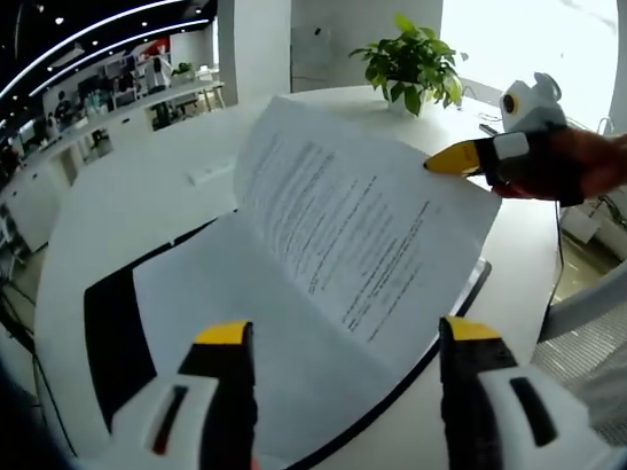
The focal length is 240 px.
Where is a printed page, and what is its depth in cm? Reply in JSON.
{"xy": [378, 237], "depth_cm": 21.1}
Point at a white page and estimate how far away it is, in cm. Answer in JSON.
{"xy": [316, 383], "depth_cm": 16.0}
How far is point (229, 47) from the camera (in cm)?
201.0
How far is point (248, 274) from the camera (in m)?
0.242
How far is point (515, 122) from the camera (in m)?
0.203
